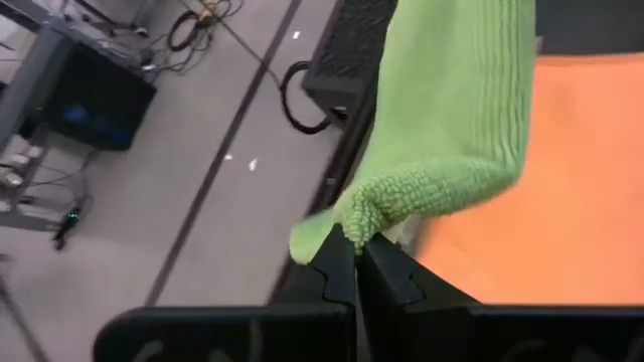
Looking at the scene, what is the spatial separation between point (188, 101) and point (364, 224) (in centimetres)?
193.5

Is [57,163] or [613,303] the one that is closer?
[613,303]

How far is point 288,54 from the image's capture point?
1.534 m

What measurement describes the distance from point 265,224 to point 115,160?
4.079 ft

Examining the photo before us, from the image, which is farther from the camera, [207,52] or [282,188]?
[207,52]

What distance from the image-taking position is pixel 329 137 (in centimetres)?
132.0

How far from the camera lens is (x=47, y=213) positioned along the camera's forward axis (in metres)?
2.013

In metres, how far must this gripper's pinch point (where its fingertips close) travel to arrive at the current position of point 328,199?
0.205

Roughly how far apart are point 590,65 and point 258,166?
1317mm

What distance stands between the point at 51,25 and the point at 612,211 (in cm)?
221.4

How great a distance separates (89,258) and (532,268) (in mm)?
2185

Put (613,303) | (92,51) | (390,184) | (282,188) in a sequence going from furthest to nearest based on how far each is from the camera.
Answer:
(92,51) > (282,188) > (613,303) > (390,184)

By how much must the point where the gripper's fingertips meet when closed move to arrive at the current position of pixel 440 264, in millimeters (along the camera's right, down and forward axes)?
(81, 45, 148)

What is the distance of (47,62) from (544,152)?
2136mm

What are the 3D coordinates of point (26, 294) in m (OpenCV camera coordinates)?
(-1.819, 0.671, 1.968)

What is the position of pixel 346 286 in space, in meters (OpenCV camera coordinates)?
(0.004, 0.020, 0.065)

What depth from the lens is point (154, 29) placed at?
6.869ft

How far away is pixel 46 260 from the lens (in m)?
1.975

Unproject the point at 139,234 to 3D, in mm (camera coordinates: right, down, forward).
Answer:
(-965, 263, 1685)

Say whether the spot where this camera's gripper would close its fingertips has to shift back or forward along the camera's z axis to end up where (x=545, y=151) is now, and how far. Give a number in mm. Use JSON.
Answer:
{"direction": "forward", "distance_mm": 124}

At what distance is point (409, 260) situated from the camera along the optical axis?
0.077 meters

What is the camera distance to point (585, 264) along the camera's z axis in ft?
0.697

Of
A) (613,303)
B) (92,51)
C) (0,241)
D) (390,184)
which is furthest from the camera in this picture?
(0,241)

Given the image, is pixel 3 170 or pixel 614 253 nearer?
pixel 614 253

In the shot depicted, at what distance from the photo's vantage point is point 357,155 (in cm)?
32.7

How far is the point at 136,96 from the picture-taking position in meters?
1.919

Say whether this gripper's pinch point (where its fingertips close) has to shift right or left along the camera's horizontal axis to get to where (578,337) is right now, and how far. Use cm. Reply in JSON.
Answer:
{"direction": "right", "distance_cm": 1.8}
